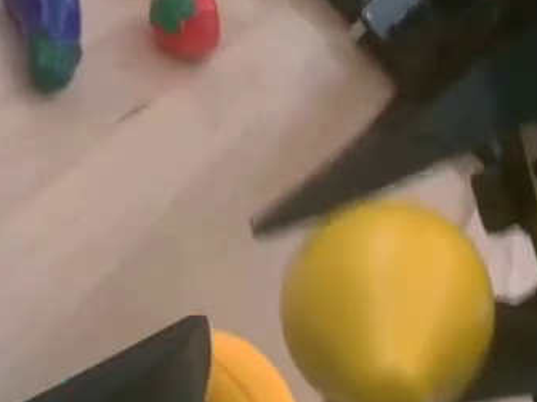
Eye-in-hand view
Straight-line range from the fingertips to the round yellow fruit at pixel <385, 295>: 2.0 centimetres.
